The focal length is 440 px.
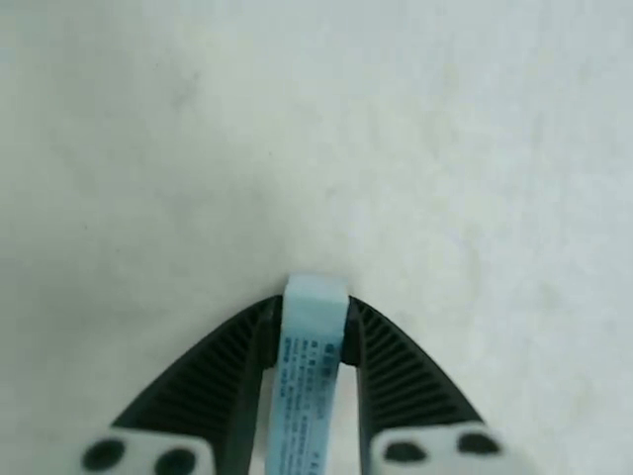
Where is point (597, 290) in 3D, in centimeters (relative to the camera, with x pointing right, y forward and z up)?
(7.3, 12.2, -1.4)

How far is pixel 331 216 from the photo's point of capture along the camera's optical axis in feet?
0.391

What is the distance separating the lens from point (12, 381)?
130 millimetres

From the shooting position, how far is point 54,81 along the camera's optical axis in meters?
0.113

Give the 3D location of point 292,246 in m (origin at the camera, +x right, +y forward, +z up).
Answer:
(-0.010, 0.123, -0.002)

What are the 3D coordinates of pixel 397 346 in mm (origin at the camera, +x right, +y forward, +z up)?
(16, 105, -26)

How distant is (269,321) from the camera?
114mm

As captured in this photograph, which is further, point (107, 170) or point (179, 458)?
point (107, 170)

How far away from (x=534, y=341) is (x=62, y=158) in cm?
13.7

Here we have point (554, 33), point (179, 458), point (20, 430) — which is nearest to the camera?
point (179, 458)

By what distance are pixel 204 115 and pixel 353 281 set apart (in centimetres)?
5.9

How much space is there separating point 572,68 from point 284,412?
11.5 cm

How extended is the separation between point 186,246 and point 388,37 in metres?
0.076

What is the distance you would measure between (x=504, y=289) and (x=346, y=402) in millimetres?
57

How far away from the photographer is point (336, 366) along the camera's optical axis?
0.118m

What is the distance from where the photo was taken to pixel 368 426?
84 millimetres

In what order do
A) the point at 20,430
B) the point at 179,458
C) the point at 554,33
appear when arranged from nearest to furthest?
the point at 179,458 < the point at 554,33 < the point at 20,430

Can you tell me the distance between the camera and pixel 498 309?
124 millimetres

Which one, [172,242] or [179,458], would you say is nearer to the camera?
[179,458]

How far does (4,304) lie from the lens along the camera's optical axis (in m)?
0.125

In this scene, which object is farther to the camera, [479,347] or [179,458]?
[479,347]

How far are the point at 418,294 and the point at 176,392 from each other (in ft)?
0.218

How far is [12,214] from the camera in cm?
12.0
